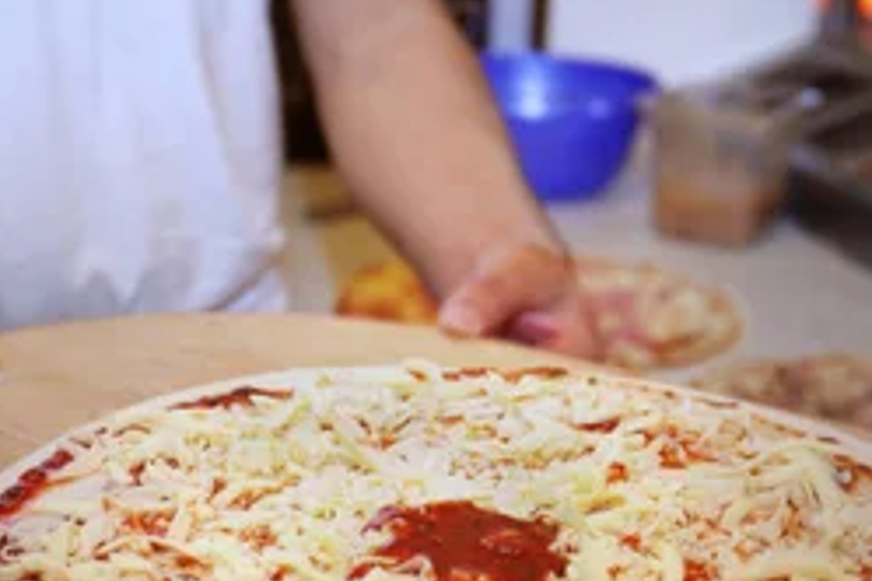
Operator: how far away is the spot at (572, 579) from the camera in this shot
(in cm) Just the number.
Robot: 72.2
Operator: how far away is the spot at (103, 124) from the camera in this shot
(in cm) Just the number.
Robot: 88.9
Operator: how far away is the blue plastic bowl at (569, 120) from the camera in this shot
(in cm) Just the number.
Robot: 141.0
Operator: how far away is the plastic storage container at (723, 162) from the camera in this shot
(in cm) Just the number.
Robot: 134.2
Operator: how far away is the spot at (527, 432) from the camera in this shot
(in cm) Just the number.
Robot: 80.4
